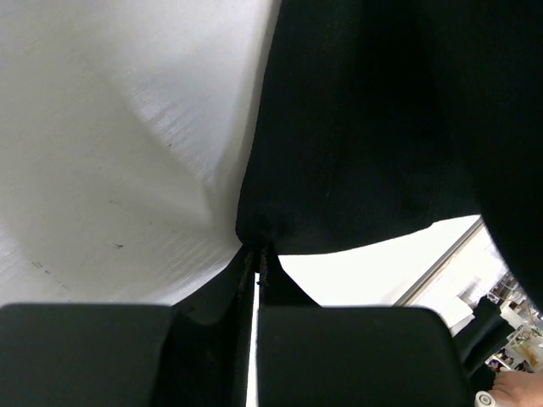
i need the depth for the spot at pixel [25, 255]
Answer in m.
~0.093 m
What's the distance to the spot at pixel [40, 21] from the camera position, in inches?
~2.7 in
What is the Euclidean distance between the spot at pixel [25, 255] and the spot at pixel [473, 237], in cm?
~41.2 cm
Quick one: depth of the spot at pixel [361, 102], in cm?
~13.2 cm
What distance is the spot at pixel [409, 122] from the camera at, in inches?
~6.0 in
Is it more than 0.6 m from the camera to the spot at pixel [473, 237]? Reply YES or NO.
NO
